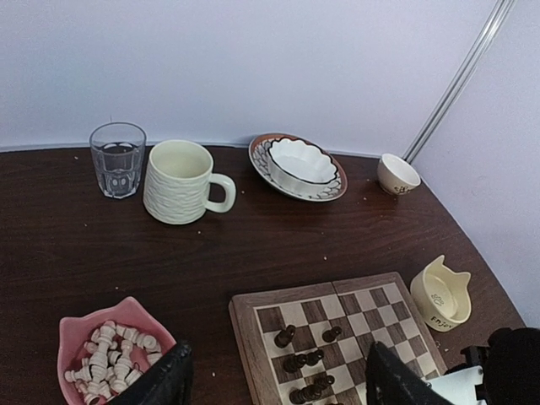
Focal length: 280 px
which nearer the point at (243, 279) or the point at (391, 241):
the point at (243, 279)
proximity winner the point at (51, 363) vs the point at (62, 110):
the point at (51, 363)
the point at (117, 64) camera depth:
38.5 cm
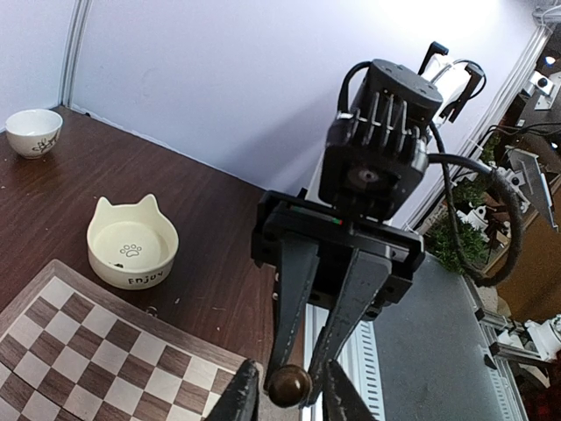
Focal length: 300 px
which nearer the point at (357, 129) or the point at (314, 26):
the point at (357, 129)
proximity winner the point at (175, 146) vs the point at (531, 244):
the point at (175, 146)
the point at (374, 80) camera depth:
16.9 cm
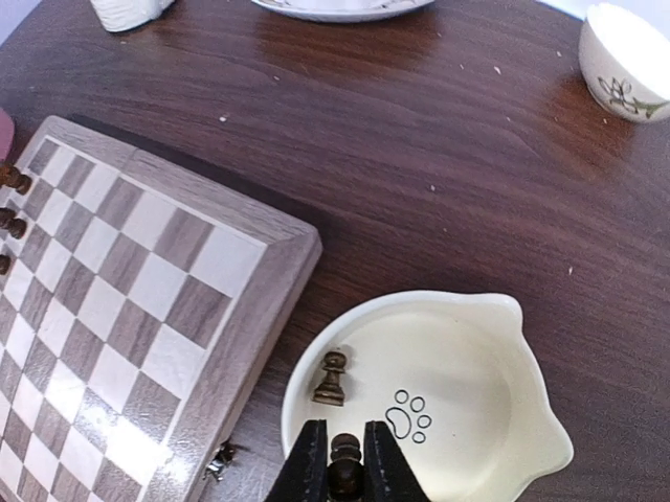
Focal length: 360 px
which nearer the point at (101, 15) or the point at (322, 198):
the point at (322, 198)
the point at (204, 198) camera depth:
19.5 cm
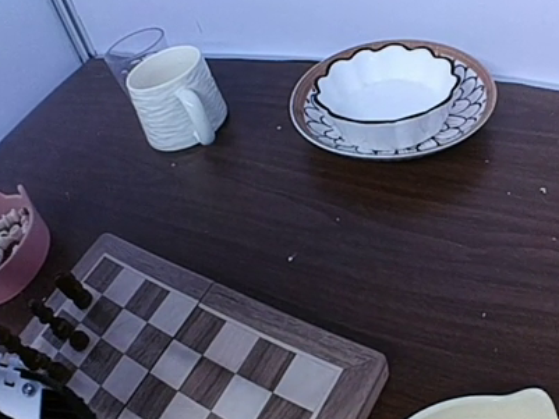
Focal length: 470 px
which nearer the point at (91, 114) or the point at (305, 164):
the point at (305, 164)
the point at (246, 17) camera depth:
62.9 cm
